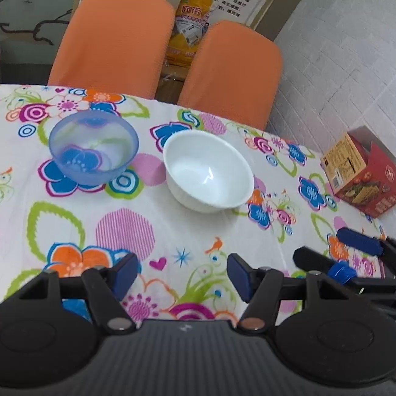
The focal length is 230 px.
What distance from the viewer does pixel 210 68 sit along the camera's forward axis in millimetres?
710

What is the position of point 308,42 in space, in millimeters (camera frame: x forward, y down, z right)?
(794, -738, 531)

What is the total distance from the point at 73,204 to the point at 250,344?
0.22m

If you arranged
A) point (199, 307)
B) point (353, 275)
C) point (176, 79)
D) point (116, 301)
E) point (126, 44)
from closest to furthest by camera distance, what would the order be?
point (116, 301), point (353, 275), point (199, 307), point (126, 44), point (176, 79)

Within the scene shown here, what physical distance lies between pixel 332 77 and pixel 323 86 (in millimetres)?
62

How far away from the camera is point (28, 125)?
23.8 cm

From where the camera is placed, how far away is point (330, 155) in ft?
1.63

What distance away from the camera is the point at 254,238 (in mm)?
289

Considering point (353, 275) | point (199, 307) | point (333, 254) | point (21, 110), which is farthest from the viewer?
point (333, 254)

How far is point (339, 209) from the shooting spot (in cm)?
43.9

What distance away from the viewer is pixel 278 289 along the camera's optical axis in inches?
3.27

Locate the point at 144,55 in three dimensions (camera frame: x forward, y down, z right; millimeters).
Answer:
(610, -460, -164)

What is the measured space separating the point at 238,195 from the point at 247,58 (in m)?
0.70

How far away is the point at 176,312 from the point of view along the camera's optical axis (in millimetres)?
196

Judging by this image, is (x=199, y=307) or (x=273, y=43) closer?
(x=199, y=307)

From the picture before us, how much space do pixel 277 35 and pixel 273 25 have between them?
0.226 feet

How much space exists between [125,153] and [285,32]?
48.69 inches

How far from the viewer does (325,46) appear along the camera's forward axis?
0.70m

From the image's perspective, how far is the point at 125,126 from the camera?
0.814ft

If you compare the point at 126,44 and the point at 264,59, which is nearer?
the point at 126,44

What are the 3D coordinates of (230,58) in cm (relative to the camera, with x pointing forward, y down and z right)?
(70.6, -50.3, 12.1)

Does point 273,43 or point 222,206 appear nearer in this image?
point 222,206

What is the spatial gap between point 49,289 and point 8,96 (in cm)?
37.1
